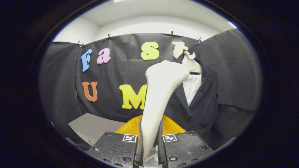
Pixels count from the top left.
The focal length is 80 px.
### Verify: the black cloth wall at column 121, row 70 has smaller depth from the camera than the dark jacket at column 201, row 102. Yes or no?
no

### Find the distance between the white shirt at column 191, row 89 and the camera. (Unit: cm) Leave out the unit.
33.9

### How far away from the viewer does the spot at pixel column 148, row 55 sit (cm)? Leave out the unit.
71.4

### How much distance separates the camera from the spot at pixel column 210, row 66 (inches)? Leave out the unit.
22.6

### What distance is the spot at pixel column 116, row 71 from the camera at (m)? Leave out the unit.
0.709

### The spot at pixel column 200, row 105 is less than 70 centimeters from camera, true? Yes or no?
yes

